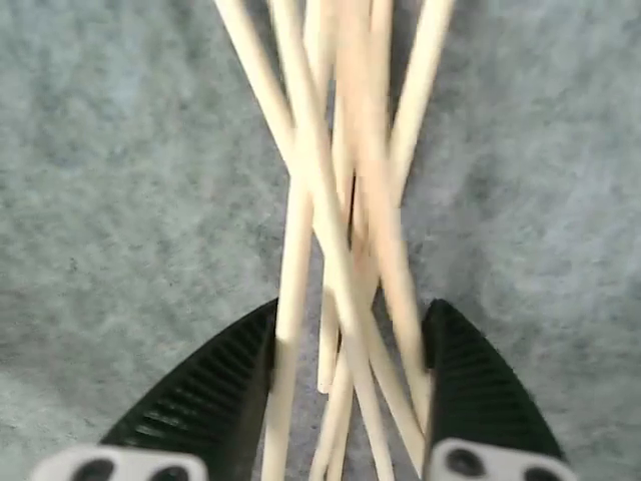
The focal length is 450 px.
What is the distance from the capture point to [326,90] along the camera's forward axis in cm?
10.5

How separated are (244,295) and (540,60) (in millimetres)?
106

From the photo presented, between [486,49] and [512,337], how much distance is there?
0.078 metres

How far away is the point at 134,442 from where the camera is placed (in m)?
0.079

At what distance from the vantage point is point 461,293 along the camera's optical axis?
0.128m

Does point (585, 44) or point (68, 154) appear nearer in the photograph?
point (585, 44)

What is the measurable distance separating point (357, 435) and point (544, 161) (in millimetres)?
115

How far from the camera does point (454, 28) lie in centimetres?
9.9

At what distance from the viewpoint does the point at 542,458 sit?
7.7 cm

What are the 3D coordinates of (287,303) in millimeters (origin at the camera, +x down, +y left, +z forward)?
(16, 7, 120)

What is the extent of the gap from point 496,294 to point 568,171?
37 mm

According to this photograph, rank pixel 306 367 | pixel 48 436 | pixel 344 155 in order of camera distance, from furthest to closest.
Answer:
1. pixel 48 436
2. pixel 306 367
3. pixel 344 155

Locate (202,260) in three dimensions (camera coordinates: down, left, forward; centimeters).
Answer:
(0.6, 3.7, 15.1)

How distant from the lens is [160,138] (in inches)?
5.24

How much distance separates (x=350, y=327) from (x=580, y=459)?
9.2cm

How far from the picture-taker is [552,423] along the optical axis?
0.461ft

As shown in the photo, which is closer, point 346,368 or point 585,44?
point 585,44

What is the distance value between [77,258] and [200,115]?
0.081 m

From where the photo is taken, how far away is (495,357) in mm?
103

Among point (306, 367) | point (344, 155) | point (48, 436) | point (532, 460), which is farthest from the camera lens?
point (48, 436)

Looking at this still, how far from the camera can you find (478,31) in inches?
3.86

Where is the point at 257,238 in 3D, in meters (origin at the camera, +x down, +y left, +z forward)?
(-0.001, 0.017, 0.141)

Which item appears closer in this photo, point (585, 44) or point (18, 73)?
point (585, 44)
